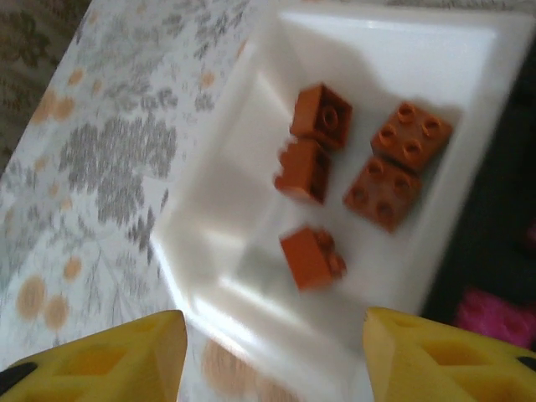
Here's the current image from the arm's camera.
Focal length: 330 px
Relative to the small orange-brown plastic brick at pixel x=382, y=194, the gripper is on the left.
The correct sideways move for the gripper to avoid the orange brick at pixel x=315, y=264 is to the left.
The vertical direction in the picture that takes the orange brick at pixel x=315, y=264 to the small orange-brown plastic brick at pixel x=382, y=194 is up.
